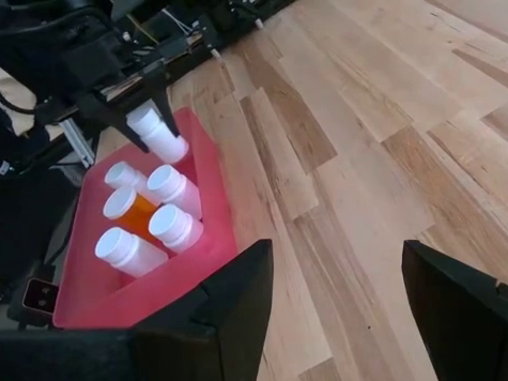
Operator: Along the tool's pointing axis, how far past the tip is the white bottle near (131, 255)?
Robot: around 8.9 inches
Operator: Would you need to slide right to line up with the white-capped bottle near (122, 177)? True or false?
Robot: false
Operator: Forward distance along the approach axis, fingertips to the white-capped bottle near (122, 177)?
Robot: around 12.4 inches
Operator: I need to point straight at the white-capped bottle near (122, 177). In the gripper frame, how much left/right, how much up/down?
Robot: 9.5 inches left, 3.1 inches down
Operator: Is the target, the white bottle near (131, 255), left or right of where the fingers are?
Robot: left
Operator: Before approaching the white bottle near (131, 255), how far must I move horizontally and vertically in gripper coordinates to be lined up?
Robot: 7.9 inches left, 5.4 inches down
